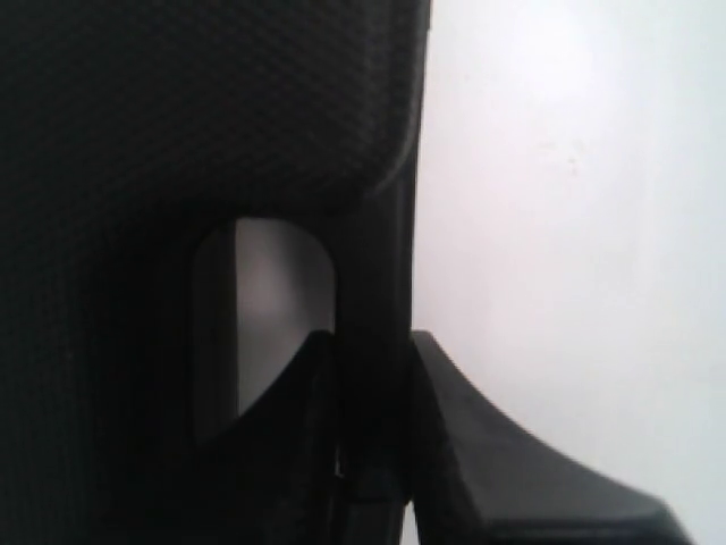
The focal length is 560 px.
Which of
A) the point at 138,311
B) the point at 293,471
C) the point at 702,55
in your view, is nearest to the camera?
the point at 293,471

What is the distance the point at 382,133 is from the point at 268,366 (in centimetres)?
8.9

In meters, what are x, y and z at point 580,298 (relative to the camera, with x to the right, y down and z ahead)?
(0.057, 0.013, 0.145)

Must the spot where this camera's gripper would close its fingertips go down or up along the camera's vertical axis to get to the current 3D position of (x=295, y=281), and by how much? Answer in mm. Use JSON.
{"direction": "up", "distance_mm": 26}

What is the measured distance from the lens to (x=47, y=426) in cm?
8.6

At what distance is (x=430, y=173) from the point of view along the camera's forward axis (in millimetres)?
138

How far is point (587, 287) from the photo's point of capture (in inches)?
5.70

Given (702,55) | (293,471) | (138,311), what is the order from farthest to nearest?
(702,55) → (138,311) → (293,471)

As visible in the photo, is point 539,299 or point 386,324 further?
point 539,299

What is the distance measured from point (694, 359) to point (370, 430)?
10.1 centimetres

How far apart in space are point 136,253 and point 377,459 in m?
0.053

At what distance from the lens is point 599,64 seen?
0.431 ft

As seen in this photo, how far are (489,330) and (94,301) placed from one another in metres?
0.099

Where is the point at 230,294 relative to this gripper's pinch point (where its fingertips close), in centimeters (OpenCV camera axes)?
(-3.4, -2.2, 1.9)

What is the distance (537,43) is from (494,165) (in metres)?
0.029

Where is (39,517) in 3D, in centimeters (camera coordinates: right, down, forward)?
(-5.1, 4.3, 9.0)

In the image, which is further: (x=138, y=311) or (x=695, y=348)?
(x=695, y=348)

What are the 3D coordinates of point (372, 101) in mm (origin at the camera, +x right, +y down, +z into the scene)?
(2, -20, 77)

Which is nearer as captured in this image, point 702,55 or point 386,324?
point 386,324

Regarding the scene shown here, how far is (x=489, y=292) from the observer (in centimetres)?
14.5

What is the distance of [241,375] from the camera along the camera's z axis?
0.488 feet

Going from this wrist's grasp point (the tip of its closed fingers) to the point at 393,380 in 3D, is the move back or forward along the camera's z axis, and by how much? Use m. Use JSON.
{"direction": "back", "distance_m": 0.025}

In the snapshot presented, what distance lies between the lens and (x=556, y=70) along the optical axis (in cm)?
13.2

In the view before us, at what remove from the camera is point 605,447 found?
0.512ft

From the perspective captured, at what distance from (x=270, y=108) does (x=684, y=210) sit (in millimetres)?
112

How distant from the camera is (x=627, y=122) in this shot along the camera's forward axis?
13.4cm

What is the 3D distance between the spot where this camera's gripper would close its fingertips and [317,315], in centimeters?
3.3
